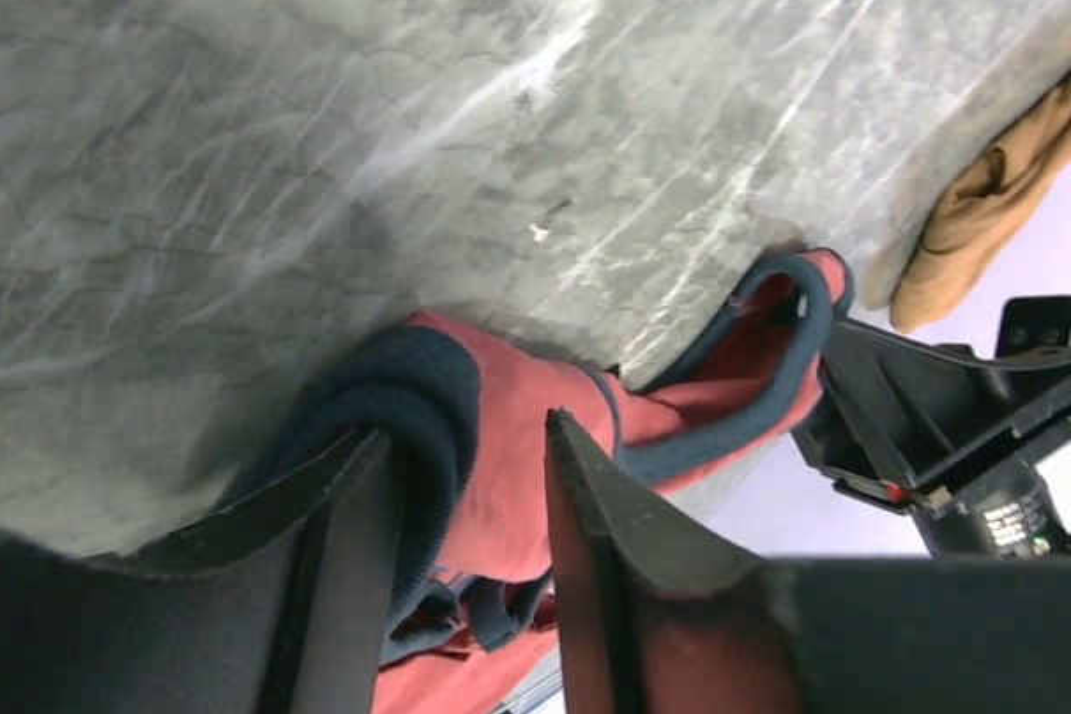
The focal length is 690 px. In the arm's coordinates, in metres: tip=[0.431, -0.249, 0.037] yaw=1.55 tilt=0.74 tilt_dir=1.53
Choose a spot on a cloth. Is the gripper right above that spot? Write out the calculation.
Cloth: at (987, 205)
Where the gripper would land: (475, 420)
Offset right in the image ≈ 0.394 m
Offset up in the image ≈ -0.150 m, after correcting for the viewing angle (in raw pixels, the point is above the landing spot)
Image right, in the arm's axes = (cos(yaw), sin(yaw)) = (cos(1.55), sin(1.55)) = (0.021, 1.000)
Image up, in the arm's axes = (-sin(yaw), cos(yaw)) = (-1.000, 0.021)
Move = offset right · image right + offset up · image up = 0.394 · (0.021, 1.000) + (-0.150) · (-1.000, 0.021) = (0.158, 0.391) m
Target = tip + move = (0.431, -0.249) + (0.158, 0.391) = (0.589, 0.142) m
Length of the move = √(0.158² + 0.391²) = 0.422 m
Lined up (within 0.02 m)? 0.422 ≥ 0.02, so no
